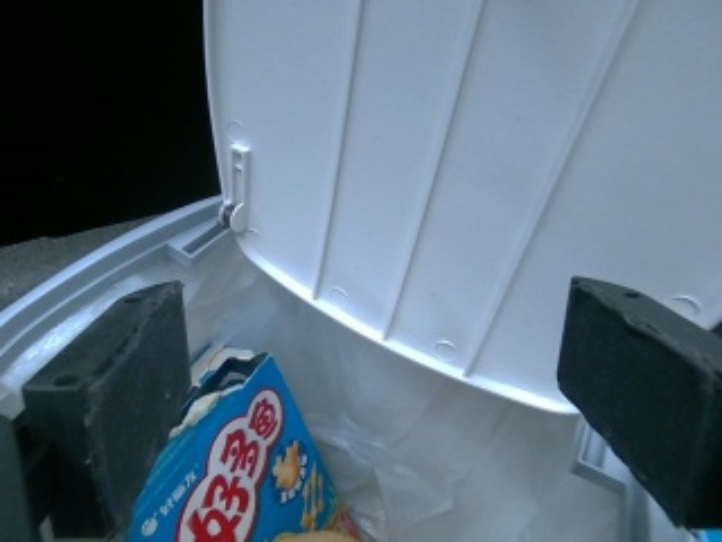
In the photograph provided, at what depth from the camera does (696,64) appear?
10.7 centimetres

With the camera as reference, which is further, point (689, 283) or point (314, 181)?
point (314, 181)

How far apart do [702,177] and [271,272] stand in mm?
143

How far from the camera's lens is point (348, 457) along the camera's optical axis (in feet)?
0.853

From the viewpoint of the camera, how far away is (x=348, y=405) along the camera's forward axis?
0.815ft

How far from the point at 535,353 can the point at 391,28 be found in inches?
4.27

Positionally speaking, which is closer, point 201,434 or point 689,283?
point 689,283

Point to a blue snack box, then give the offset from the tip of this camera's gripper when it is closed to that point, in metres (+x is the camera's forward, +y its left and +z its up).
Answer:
(244,475), offset (0.090, 0.051, -0.079)

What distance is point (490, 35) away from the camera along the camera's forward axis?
0.124 meters

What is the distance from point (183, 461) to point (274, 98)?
13.5cm

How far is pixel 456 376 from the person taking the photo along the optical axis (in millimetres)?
178

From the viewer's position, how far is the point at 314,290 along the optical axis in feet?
0.632

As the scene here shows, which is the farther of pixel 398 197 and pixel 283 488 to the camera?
pixel 283 488

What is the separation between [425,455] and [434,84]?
0.176 m

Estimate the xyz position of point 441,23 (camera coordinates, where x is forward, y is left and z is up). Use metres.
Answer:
(0.128, -0.021, 0.064)

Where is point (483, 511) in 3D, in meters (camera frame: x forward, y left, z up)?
(0.228, -0.056, -0.111)

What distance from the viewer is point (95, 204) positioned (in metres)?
1.413

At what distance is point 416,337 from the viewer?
18.2cm
